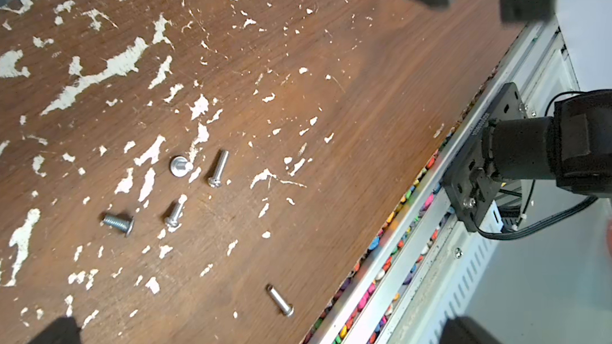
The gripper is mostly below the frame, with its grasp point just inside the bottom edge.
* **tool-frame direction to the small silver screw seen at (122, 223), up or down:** Down.
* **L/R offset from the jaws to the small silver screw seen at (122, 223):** 7.3 cm to the left.
